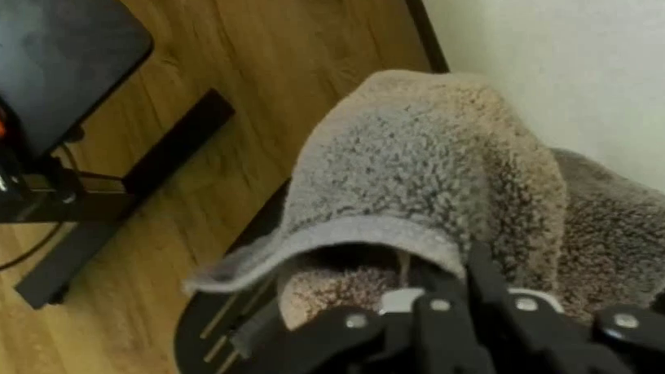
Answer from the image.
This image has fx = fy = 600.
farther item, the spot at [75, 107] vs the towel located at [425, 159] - the spot at [75, 107]
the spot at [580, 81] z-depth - 26.4 inches
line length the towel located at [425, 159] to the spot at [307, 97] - 47.5 inches
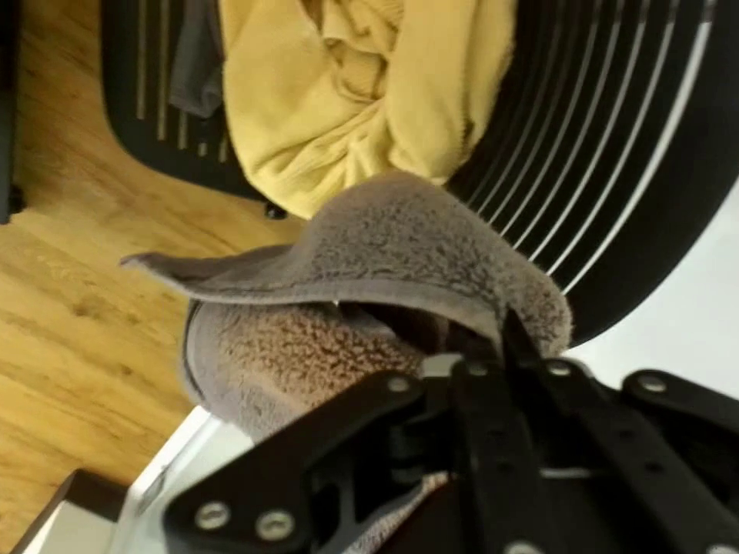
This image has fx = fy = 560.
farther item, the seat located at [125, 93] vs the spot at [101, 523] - the spot at [101, 523]
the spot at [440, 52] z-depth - 22.3 inches
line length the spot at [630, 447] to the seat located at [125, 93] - 29.4 inches
